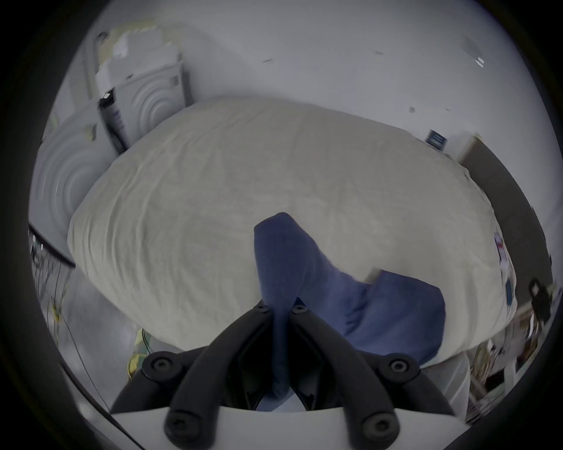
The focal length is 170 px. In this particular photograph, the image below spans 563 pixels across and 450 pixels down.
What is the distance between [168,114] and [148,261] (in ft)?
3.467

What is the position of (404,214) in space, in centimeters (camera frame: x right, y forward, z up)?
(32.5, 36.3, 3.0)

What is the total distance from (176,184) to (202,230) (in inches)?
6.97

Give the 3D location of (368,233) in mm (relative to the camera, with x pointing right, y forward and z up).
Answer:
(184, 324, -17)

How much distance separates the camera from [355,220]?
339mm

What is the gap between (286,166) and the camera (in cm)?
41.6

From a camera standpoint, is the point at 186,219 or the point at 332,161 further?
the point at 332,161

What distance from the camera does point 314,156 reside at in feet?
1.485

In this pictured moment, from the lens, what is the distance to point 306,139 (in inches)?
20.21

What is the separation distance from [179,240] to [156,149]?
0.448 m

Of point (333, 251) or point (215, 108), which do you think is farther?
point (215, 108)

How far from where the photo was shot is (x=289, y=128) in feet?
1.827

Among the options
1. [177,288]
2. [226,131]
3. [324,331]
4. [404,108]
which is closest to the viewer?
[324,331]

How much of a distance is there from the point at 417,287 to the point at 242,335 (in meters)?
0.346

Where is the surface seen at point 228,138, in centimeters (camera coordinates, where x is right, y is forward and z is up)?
(-18.1, 49.3, 29.5)

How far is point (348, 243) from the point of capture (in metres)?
0.309

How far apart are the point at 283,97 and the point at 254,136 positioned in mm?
672

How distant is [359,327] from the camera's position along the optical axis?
221mm

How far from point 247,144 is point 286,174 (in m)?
0.189

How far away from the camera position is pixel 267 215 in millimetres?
330

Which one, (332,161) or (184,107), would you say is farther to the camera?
(184,107)

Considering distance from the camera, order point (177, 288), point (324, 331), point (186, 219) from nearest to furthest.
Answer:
point (324, 331) < point (177, 288) < point (186, 219)

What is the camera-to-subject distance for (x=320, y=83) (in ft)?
2.501
